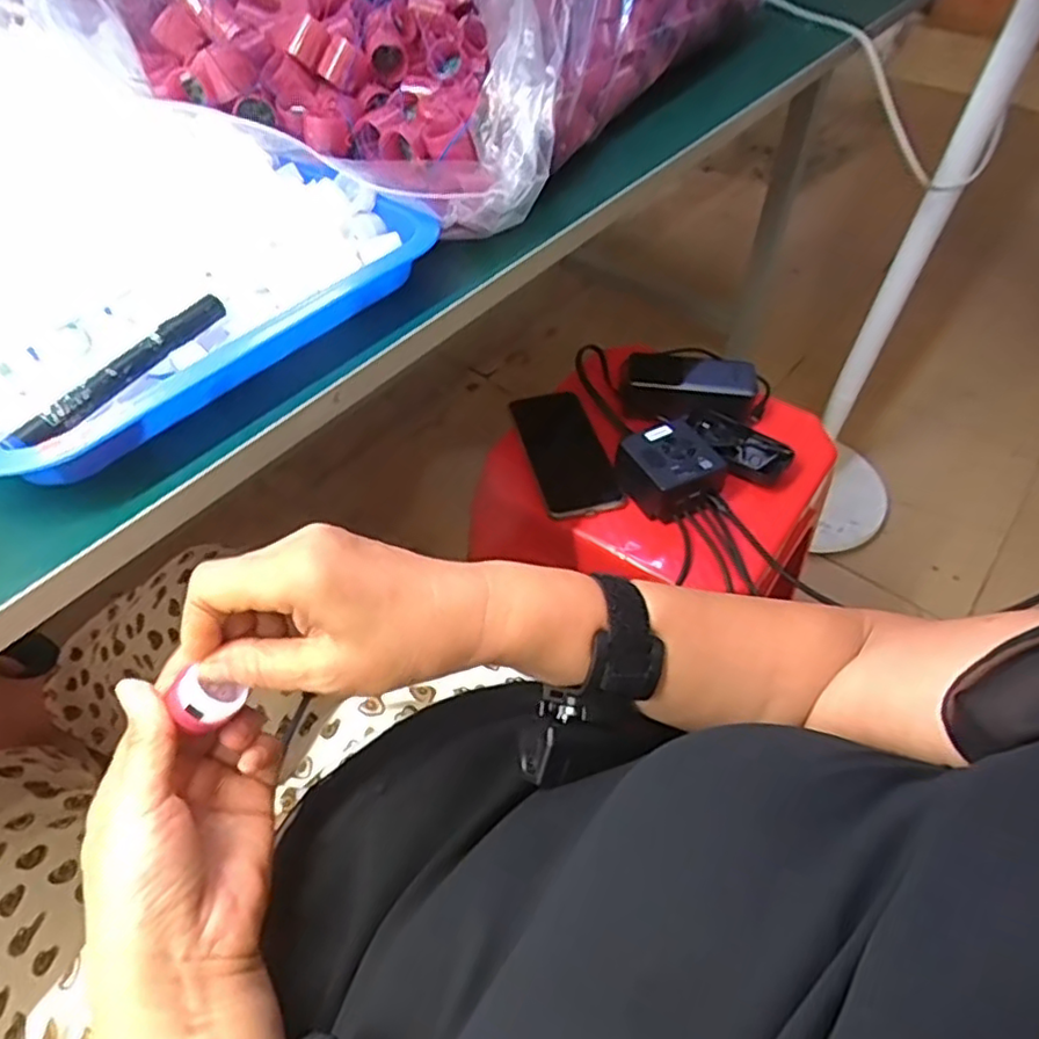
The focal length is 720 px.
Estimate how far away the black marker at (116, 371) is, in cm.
36.3
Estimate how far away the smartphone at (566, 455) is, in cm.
69.9
